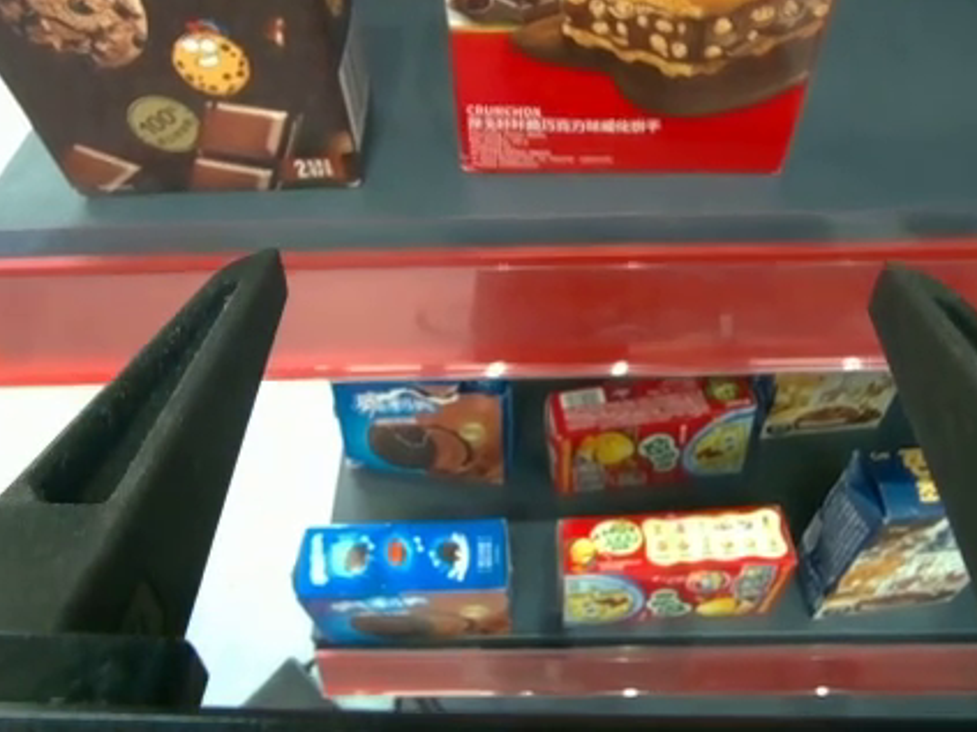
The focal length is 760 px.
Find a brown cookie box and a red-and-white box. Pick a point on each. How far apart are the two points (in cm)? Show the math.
Brown cookie box: at (155, 12), depth ≈ 18.2 cm
Red-and-white box: at (638, 12), depth ≈ 18.6 cm
Gap across the image ≈ 11.8 cm
Depth gap = 18.6 - 18.2 = 0.4 cm
Straight-line distance = sqrt(gap across the image^2 + depth gap^2) = sqrt(11.8^2 + 0.4^2) = 11.8 cm
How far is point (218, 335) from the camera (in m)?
0.10
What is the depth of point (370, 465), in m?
0.58
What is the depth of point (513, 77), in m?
0.20
